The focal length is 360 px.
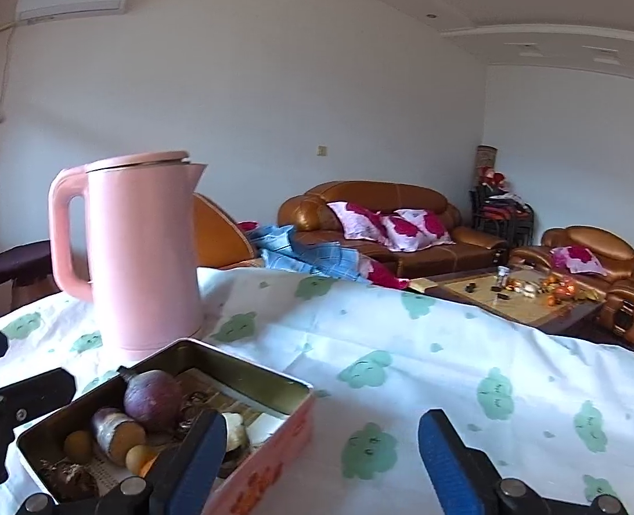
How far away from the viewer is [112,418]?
212 mm

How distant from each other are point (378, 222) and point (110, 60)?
2.27m

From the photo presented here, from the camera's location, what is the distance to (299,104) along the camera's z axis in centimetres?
274.7

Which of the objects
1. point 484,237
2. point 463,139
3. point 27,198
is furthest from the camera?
point 463,139

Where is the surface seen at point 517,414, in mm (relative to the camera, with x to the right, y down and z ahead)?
(205, 151, 294)

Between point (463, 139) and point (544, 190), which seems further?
point (463, 139)

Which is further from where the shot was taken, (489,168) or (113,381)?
(489,168)

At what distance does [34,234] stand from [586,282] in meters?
4.15

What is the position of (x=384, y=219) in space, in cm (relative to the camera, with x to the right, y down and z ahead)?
(52.1, -30.6, 273.8)

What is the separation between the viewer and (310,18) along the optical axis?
8.479ft

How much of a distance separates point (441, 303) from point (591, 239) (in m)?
3.62

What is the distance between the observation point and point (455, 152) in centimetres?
394.5

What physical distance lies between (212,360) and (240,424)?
0.11 m

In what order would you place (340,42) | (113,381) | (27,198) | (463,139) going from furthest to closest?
(463,139)
(340,42)
(27,198)
(113,381)

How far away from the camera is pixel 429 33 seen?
131.65 inches

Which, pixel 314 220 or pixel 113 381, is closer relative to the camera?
pixel 113 381

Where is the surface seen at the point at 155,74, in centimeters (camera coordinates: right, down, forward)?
(-108.8, -131.7, 206.1)

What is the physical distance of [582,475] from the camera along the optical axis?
0.20 metres

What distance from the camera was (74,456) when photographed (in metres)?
0.19

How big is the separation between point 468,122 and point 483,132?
0.38 metres

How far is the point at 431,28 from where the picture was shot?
333.3 centimetres

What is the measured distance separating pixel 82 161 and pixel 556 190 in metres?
4.55

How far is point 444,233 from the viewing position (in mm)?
3095
